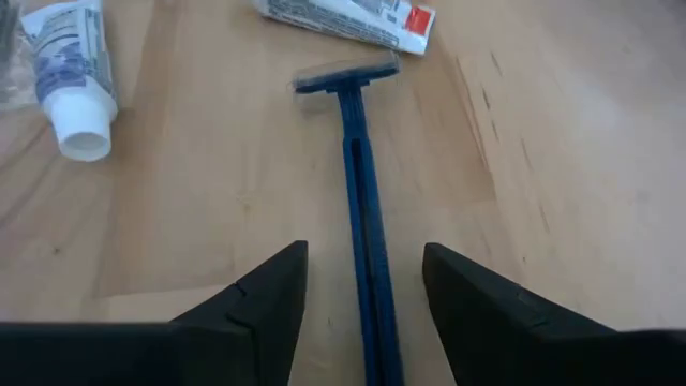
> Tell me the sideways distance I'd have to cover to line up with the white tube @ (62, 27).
0.129 m to the left
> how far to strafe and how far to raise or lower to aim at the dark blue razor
0.011 m to the left / 0.051 m up
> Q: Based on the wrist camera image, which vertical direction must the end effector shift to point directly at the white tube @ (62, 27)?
up
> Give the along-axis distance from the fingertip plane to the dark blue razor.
0.043 m
